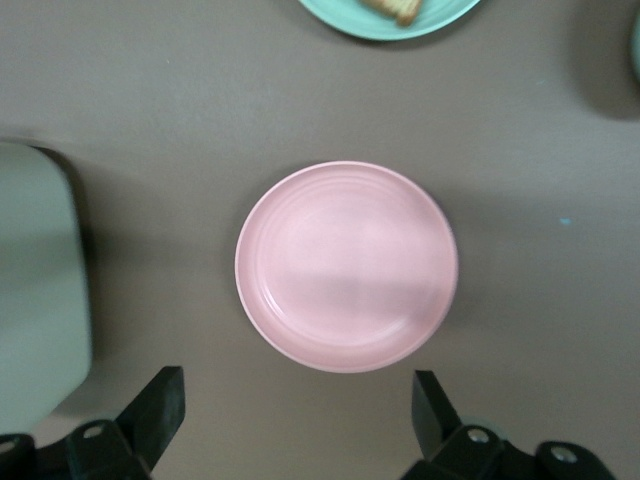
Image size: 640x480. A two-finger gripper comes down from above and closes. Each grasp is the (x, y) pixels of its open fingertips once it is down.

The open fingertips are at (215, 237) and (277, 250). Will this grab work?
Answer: Yes

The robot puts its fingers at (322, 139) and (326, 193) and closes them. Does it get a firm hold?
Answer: Yes

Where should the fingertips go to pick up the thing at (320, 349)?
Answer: [[217, 232], [275, 255]]

